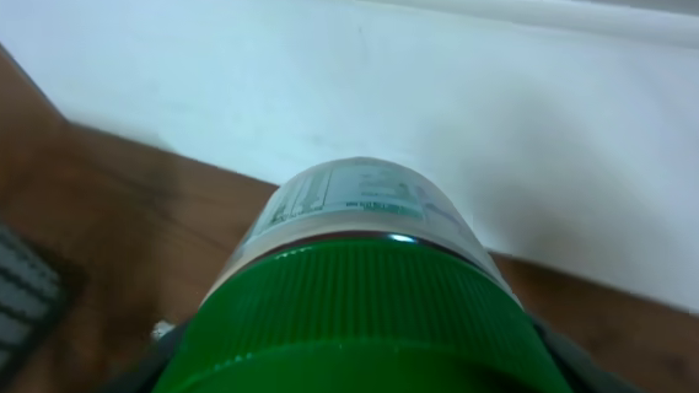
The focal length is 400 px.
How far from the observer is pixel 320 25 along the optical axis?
0.413 meters

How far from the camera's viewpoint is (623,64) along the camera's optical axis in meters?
0.321

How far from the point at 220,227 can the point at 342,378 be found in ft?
2.108

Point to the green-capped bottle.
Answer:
(354, 206)

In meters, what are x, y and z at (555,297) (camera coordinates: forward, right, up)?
(0.544, 0.284, -0.140)

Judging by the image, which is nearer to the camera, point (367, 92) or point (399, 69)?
point (399, 69)

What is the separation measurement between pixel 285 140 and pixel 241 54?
14.2cm

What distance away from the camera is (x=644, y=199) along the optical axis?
41.1 cm

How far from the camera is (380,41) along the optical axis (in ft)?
1.301

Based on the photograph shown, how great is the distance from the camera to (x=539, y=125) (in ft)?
1.298

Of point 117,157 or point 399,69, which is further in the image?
point 117,157

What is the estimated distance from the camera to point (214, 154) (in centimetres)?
71.2

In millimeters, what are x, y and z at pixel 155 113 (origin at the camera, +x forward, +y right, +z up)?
(688, -335, 143)

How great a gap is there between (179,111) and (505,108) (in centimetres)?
50.2

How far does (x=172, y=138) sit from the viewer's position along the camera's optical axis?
729 millimetres

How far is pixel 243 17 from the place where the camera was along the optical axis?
445 mm

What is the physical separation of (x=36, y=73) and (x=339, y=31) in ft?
2.237

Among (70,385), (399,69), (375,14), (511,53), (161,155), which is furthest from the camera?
(161,155)
